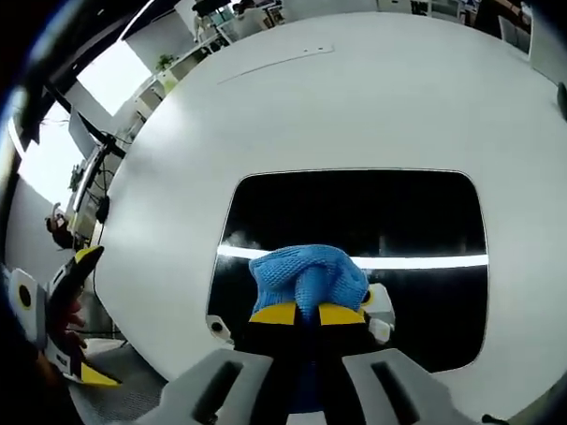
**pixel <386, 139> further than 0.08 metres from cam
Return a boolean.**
True

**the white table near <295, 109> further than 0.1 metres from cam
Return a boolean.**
True

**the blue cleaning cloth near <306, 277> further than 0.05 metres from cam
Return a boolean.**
True

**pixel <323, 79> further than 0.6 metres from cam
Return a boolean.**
False

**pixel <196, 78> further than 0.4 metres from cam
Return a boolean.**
True

